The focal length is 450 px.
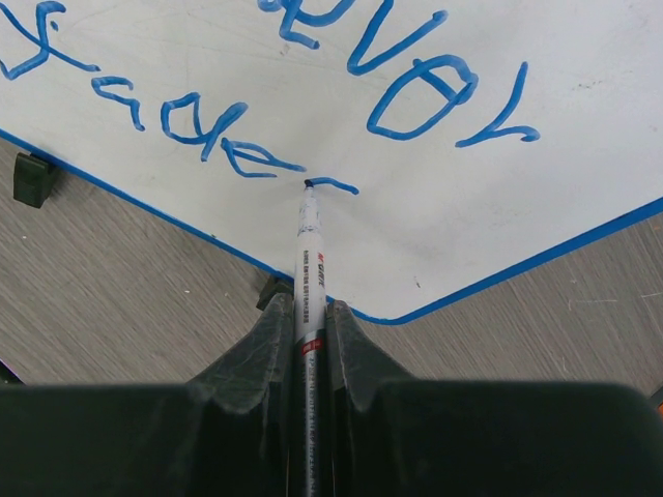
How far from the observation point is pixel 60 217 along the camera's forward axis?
9.70 inches

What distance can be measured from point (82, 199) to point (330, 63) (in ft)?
0.59

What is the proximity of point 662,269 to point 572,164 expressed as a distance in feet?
0.94

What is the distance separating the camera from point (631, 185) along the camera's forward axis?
0.489 feet

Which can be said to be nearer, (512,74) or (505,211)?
(512,74)

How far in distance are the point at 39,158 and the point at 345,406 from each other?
8.32 inches

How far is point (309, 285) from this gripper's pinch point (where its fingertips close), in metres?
0.009

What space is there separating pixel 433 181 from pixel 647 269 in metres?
0.29

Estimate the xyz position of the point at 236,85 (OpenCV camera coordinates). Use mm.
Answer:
(-33, -57, 157)

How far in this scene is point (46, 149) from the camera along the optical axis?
216mm

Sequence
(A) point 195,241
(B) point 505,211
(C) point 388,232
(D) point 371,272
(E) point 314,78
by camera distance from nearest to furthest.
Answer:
(E) point 314,78, (B) point 505,211, (C) point 388,232, (D) point 371,272, (A) point 195,241

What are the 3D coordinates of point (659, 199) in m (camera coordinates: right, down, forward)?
(0.109, -0.016, 0.150)

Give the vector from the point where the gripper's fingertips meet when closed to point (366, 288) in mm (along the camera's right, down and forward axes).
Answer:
(26, 2, 98)

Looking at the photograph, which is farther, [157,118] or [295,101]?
[157,118]

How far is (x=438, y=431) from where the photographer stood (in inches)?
1.29

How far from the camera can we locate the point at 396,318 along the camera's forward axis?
26.6cm

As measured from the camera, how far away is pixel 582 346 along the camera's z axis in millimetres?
355

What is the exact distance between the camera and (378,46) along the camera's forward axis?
5.22 inches

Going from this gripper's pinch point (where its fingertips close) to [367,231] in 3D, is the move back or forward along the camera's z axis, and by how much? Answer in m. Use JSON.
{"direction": "forward", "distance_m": 0.056}

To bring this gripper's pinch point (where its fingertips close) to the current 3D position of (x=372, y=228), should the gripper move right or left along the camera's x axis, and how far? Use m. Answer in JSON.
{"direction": "right", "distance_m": 0.025}

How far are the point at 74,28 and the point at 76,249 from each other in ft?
0.45

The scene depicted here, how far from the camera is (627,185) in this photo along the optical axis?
0.15 metres

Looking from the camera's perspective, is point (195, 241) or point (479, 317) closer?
point (195, 241)

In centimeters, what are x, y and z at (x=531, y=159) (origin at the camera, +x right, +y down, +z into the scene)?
(6.7, -3.0, 15.1)

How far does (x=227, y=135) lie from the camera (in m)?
0.18

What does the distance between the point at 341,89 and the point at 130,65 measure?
0.08 metres

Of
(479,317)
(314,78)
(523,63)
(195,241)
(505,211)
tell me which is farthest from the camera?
(479,317)
